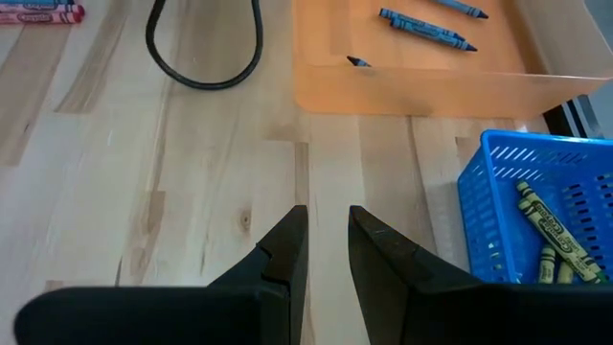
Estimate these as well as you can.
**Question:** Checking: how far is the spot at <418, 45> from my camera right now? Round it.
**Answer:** I'd say 32 centimeters.

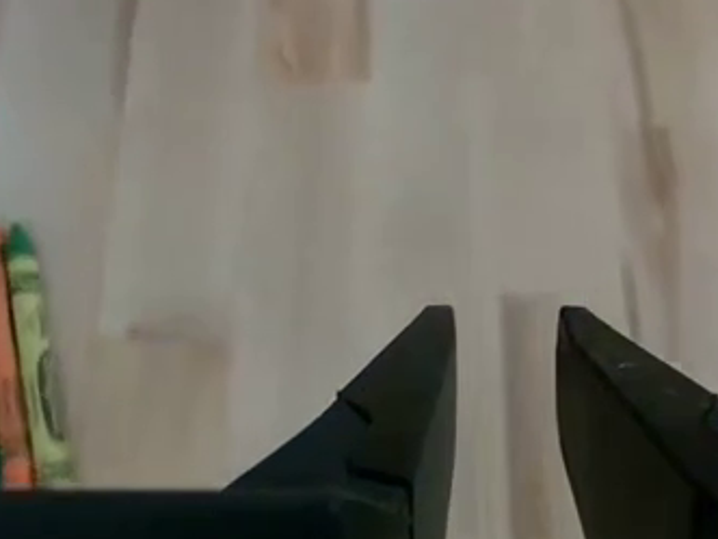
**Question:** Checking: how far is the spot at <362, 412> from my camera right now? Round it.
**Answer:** I'd say 7 centimeters.

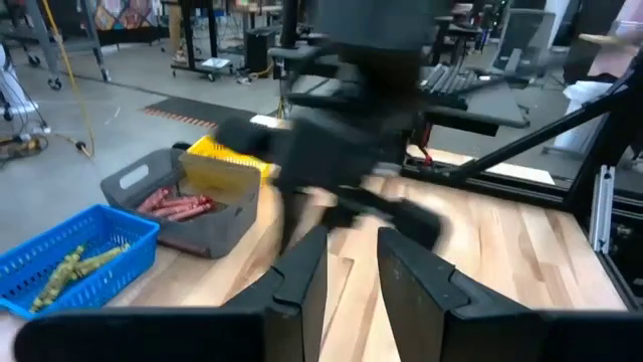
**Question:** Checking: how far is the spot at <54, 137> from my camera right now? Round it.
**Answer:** I'd say 251 centimeters.

